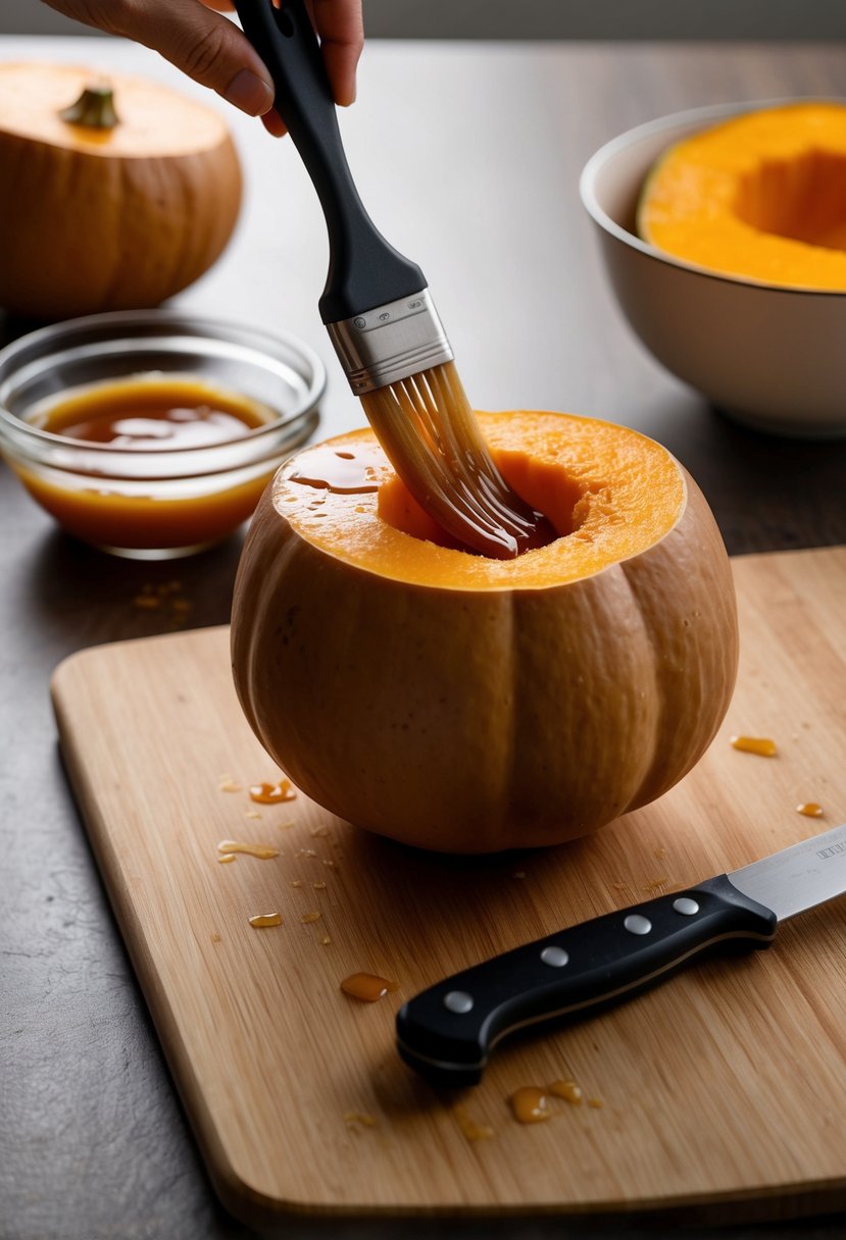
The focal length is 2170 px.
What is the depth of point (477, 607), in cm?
60.8
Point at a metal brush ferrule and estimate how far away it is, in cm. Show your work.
Location: (390, 343)
Opposite edges: (340, 360), (442, 325)
Size in pixels = √((442 − 340)² + (360 − 325)²) = 108 px
Real size ≈ 3.2 cm
Distance from the camera = focal length × real size / size in pixels = 2170 × 3.2 / 108 = 64.3 cm
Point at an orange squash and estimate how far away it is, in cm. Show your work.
Location: (485, 638)
Opposite edges: (232, 658), (735, 620)
Size in pixels = √((735 − 232)² + (658 − 620)²) = 504 px
Real size ≈ 14.6 cm
Distance from the camera = focal length × real size / size in pixels = 2170 × 14.6 / 504 = 62.9 cm
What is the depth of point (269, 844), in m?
0.686
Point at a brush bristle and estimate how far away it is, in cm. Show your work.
Location: (450, 464)
Opposite edges: (391, 384), (517, 553)
Size in pixels = √((517 − 391)² + (553 − 384)²) = 211 px
Real size ≈ 6.4 cm
Distance from the camera = focal length × real size / size in pixels = 2170 × 6.4 / 211 = 65.8 cm
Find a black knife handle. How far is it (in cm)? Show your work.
Location: (571, 975)
Opposite edges: (397, 1045), (754, 900)
Size in pixels = √((754 − 397)² + (1045 − 900)²) = 385 px
Real size ≈ 10.7 cm
Distance from the camera = focal length × real size / size in pixels = 2170 × 10.7 / 385 = 60.3 cm
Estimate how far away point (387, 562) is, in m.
0.621
